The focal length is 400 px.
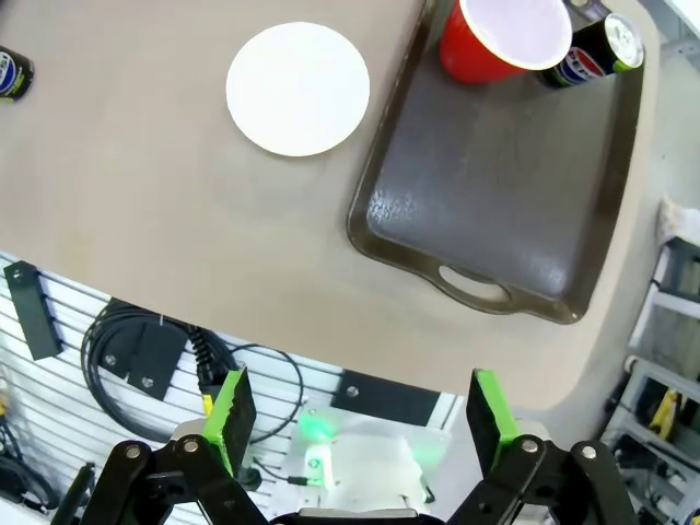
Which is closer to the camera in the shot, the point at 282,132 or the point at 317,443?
the point at 282,132

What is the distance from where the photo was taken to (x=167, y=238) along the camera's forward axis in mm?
341

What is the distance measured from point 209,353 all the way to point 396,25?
442 mm

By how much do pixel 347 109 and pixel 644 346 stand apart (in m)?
2.013

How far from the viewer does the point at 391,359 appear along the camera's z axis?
397mm

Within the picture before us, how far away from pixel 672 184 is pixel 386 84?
189.5 centimetres

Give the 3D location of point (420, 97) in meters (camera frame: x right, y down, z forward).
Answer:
(0.062, -0.164, 0.349)

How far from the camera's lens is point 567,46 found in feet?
0.816

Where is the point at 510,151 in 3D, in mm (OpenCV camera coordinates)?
(158, -122, 371)

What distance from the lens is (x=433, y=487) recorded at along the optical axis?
5.050ft

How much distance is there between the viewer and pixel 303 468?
1.761ft

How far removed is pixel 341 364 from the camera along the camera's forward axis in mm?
390

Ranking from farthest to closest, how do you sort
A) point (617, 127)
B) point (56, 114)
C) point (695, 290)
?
point (695, 290) > point (617, 127) > point (56, 114)

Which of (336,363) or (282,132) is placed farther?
(336,363)

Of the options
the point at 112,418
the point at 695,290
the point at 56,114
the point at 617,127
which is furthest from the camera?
the point at 695,290

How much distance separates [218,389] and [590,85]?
1.941ft

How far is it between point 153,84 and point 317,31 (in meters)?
0.163

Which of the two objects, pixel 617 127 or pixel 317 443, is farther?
pixel 317 443

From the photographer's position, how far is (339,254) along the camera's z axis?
14.49 inches

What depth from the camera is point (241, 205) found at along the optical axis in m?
0.346

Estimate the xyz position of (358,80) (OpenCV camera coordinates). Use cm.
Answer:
(0.2, -15.5, 29.8)

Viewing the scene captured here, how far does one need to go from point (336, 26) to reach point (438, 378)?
1.224ft

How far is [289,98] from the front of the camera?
0.299 meters
